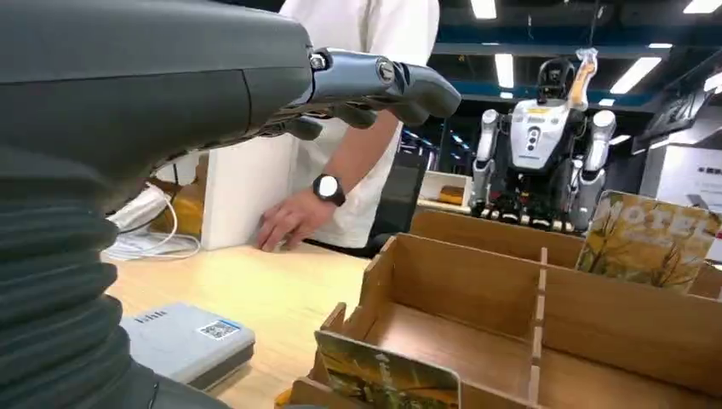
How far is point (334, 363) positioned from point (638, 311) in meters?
0.183

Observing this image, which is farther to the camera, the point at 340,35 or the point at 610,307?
the point at 340,35

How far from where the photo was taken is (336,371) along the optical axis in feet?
0.463

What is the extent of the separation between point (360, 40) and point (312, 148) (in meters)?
0.231

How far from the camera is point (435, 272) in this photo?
10.00 inches

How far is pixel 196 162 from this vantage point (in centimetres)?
85.0

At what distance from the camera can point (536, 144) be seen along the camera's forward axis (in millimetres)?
2011

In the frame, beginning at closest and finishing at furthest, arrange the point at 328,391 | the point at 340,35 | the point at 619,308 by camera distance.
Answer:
the point at 328,391, the point at 619,308, the point at 340,35

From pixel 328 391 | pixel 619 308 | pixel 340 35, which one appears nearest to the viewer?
pixel 328 391

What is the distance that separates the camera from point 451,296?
0.253 metres

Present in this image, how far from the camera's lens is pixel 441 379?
4.56 inches

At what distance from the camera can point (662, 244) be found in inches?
7.71

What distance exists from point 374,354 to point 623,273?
0.554 ft

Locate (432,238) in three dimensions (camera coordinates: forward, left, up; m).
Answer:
(0.277, -0.054, -0.023)

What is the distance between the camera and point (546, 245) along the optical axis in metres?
0.249

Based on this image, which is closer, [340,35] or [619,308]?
[619,308]

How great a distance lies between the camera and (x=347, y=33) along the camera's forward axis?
28.39 inches

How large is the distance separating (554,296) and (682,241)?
70 millimetres

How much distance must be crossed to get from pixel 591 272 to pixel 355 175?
0.489 metres

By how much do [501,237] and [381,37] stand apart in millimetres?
526

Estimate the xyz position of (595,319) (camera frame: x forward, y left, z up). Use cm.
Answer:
(22.0, -14.1, -6.8)

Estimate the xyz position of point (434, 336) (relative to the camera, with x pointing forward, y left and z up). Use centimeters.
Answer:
(23.8, -4.8, -8.4)
